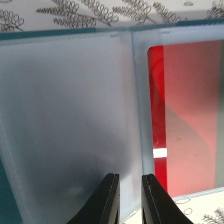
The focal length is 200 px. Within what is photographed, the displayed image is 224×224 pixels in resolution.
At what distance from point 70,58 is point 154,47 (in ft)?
0.125

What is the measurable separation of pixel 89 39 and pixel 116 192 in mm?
68

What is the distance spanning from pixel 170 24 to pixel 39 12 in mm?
62

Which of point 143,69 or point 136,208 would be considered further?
point 136,208

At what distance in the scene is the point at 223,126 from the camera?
106mm

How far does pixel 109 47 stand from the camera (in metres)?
0.093

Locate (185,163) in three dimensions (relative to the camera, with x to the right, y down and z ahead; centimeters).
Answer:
(4.1, 2.9, 11.1)

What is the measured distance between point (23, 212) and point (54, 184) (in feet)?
0.079

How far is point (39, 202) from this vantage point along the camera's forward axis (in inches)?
4.36

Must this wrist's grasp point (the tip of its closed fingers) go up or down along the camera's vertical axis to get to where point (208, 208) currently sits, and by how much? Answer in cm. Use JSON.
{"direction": "down", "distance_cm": 3.6}

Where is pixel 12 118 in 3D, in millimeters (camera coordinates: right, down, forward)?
(-45, 3, 95)

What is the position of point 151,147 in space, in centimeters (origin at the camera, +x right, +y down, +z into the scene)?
(2.2, 1.9, 10.7)

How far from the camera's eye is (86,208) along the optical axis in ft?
0.208

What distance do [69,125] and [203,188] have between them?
0.087 meters

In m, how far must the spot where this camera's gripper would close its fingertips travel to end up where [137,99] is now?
0.041

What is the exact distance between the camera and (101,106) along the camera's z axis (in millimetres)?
99

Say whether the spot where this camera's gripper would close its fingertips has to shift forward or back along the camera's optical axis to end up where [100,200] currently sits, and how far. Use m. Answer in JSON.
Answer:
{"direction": "back", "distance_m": 0.027}

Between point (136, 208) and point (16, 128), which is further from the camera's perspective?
point (136, 208)

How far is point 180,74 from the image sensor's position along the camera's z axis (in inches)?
3.75

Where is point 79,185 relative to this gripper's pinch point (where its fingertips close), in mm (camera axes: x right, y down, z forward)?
(-27, 5, 16)

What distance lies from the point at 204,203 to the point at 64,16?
0.147m

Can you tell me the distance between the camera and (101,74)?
0.095 m

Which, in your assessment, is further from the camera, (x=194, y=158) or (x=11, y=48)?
(x=194, y=158)

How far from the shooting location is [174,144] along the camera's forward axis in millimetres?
106

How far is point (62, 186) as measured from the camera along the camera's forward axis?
109 mm
